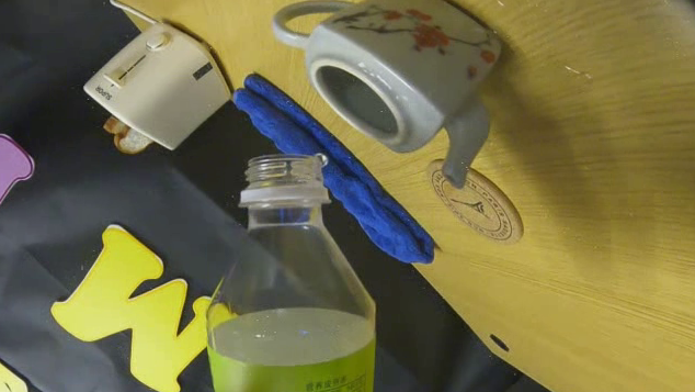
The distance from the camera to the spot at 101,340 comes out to 0.537 m.
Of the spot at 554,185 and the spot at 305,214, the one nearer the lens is the spot at 305,214.
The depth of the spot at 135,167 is 0.559 m.
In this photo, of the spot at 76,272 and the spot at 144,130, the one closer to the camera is the spot at 144,130.
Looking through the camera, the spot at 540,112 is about 0.156 m away.
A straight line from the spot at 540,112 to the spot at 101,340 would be 0.810 m long.
